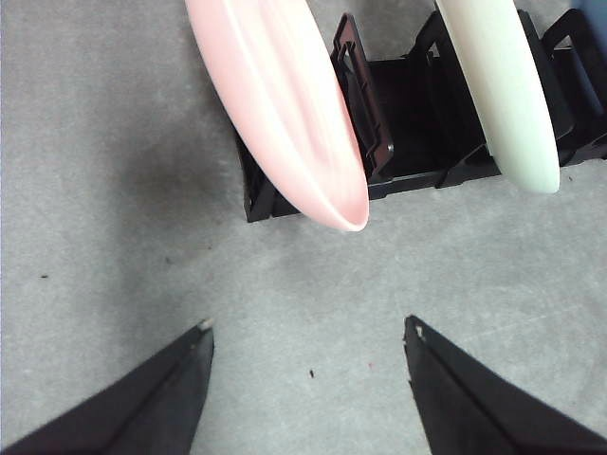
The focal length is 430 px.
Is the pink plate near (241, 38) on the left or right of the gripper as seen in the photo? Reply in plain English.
Left, no doubt.
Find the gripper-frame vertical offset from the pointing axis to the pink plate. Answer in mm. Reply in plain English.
It's 80 millimetres up.
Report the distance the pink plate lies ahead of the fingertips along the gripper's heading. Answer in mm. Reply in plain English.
I'd say 65 millimetres.
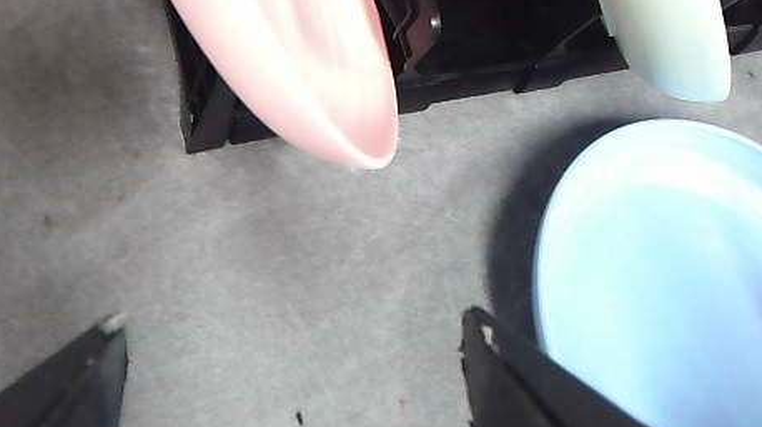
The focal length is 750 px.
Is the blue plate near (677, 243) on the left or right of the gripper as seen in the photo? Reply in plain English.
Right, no doubt.
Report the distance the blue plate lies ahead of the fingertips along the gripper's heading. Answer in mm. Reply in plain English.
I'd say 218 millimetres.
